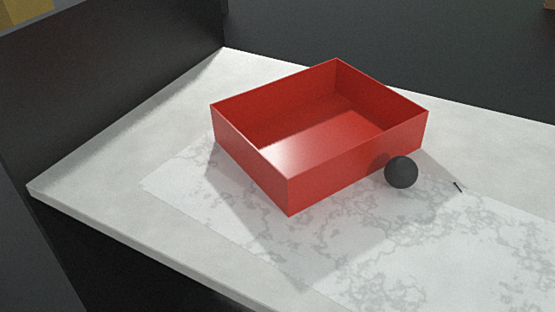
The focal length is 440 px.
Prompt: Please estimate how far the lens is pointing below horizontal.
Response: 40 deg.

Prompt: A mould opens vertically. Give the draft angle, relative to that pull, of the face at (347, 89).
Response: 0 deg.

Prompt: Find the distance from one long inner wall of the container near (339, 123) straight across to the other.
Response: 252 mm.

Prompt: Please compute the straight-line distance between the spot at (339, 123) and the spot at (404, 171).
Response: 223 mm.

